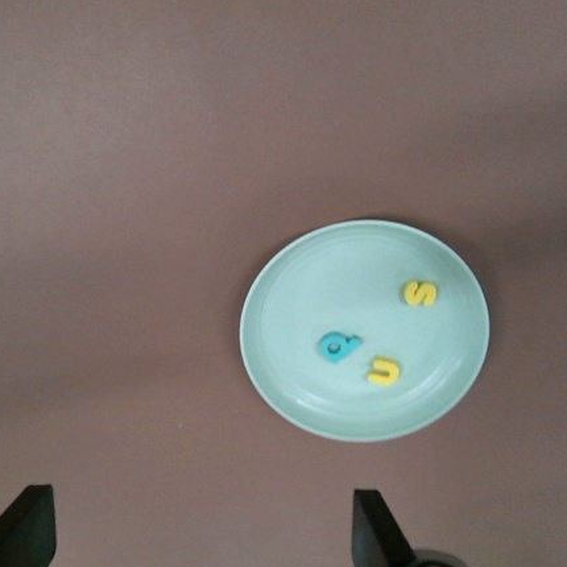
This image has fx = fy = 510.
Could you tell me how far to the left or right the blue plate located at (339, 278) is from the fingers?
right by 93 mm
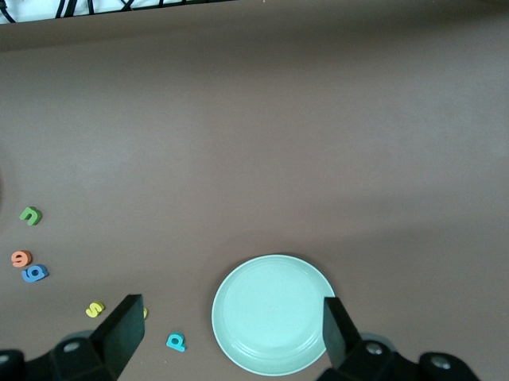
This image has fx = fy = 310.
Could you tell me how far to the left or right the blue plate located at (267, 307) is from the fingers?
right by 32 mm
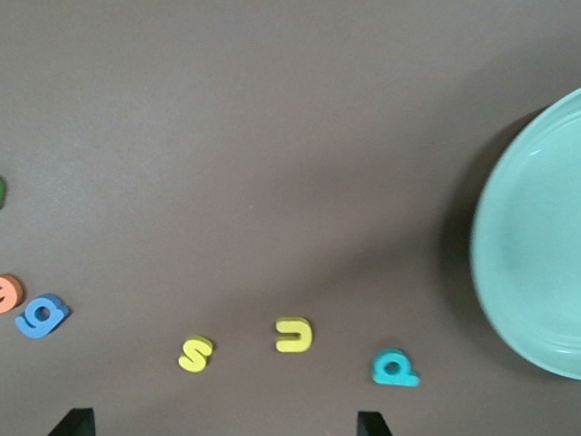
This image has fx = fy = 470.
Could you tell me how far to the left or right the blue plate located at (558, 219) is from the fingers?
right by 210 mm
